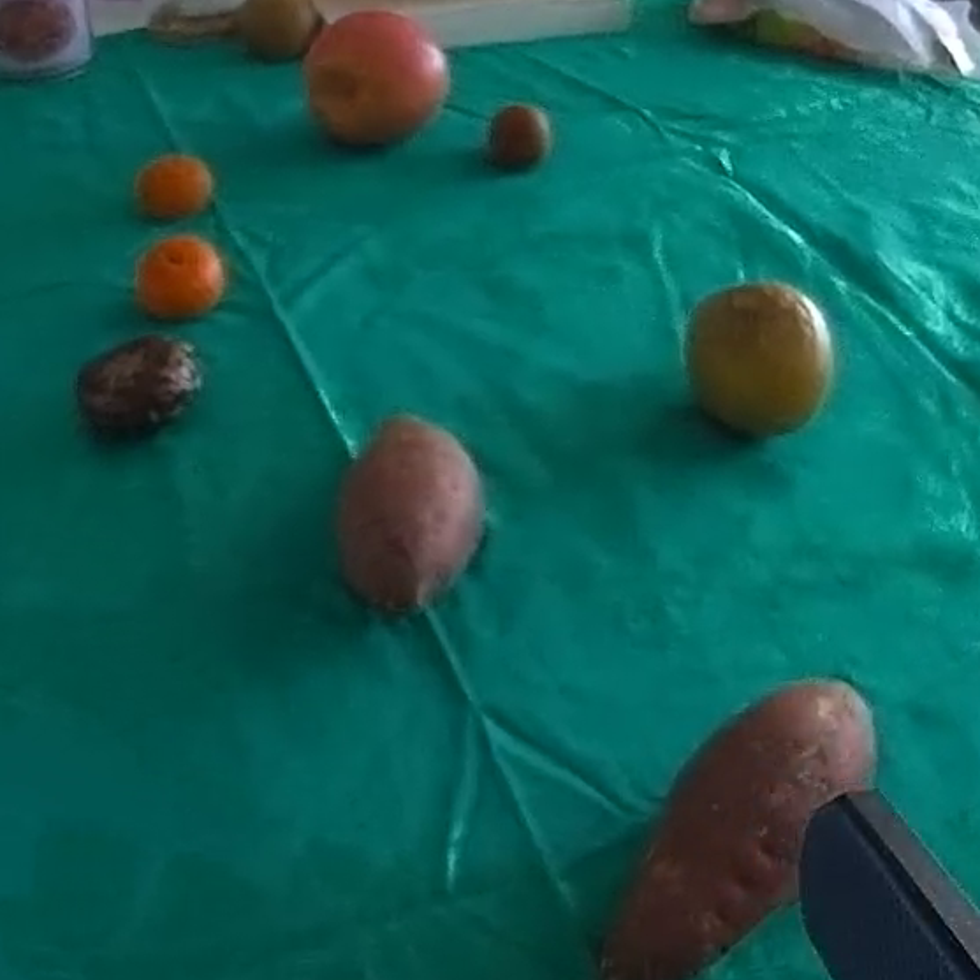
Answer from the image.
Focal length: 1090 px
How wide should I open the fingers to get around the apple seen at x=373, y=71, in millimetres? Just the number.

67

Given the apple seen at x=373, y=71 and the sweet potato seen at x=715, y=864, return the one closer to the camera.

sweet potato

